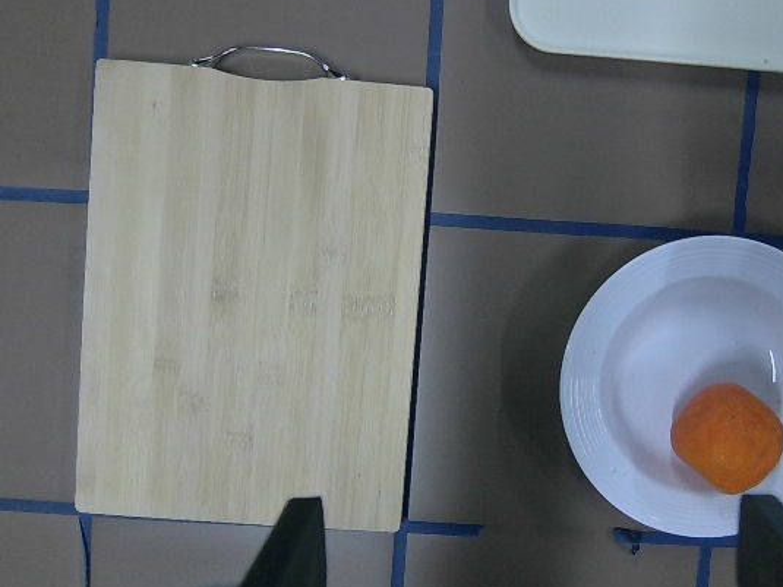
the orange at 726,432 depth (meters)	0.46
the orange at 726,432 L/R of the jaws	right
the plate at 704,311 distance along gripper axis (meters)	0.36
fingertip-to-plate at 704,311 lateral offset (meters)	right: 0.16
